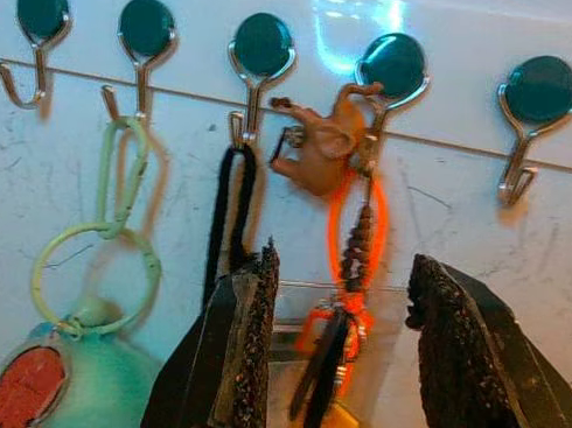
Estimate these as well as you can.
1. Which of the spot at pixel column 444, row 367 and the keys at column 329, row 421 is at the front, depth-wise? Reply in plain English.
Measured from the camera, the closer of the spot at pixel column 444, row 367 and the keys at column 329, row 421 is the spot at pixel column 444, row 367.
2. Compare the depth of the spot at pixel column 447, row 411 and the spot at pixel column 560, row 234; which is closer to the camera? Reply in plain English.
Comparing the spot at pixel column 447, row 411 and the spot at pixel column 560, row 234, the smaller distance from the camera belongs to the spot at pixel column 447, row 411.
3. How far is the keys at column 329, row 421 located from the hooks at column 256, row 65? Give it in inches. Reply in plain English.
The real-world distance between the keys at column 329, row 421 and the hooks at column 256, row 65 is approximately 4.3 in.
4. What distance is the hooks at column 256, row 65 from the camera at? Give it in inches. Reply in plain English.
Seen from the camera, the hooks at column 256, row 65 lie at a depth of 5.7 in.
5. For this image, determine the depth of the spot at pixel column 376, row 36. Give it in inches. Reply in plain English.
The scene depth at the spot at pixel column 376, row 36 is 5.3 in.
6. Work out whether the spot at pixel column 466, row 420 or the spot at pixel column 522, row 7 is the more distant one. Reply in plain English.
Depth comparison of the spot at pixel column 466, row 420 and the spot at pixel column 522, row 7: the farther is the spot at pixel column 522, row 7.
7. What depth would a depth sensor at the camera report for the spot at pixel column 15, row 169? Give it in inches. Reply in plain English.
The spot at pixel column 15, row 169 sits 7.1 in from the camera.
